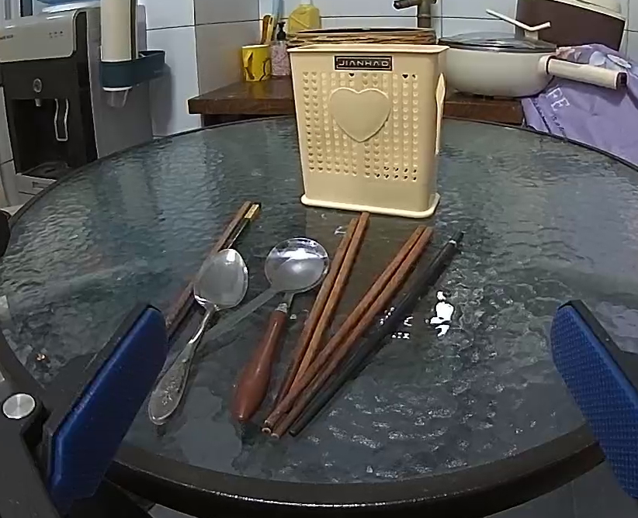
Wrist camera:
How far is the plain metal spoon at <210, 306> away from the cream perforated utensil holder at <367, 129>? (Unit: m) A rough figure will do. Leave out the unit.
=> 0.21
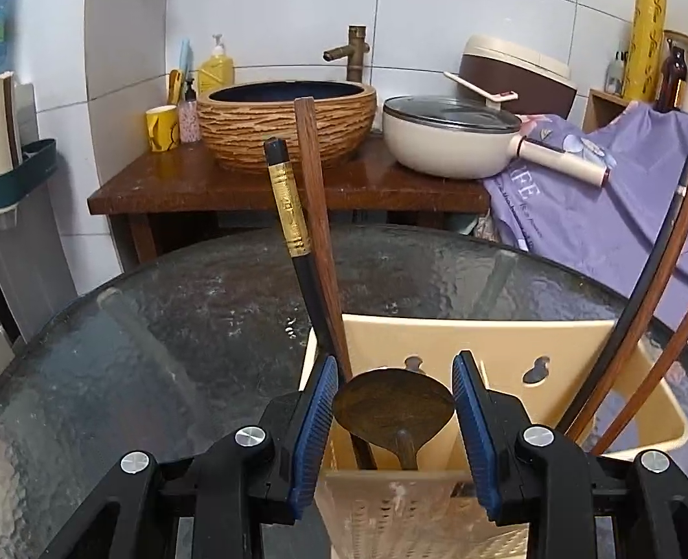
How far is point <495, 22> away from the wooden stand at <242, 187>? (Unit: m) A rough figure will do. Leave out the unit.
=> 0.83
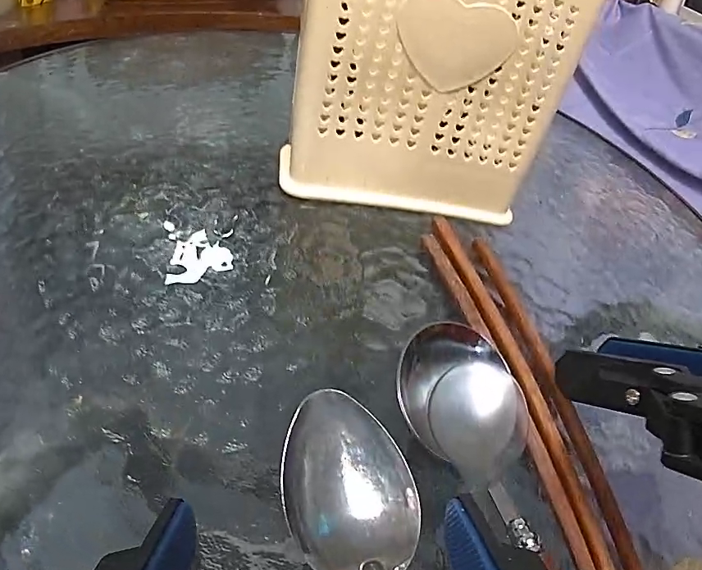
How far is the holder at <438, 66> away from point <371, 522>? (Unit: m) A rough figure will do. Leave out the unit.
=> 0.19
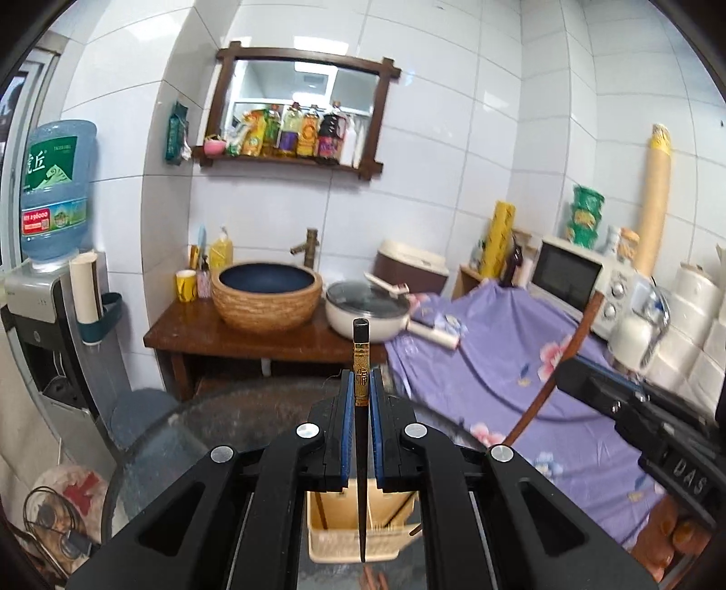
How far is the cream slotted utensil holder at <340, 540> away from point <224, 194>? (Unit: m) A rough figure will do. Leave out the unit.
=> 1.17
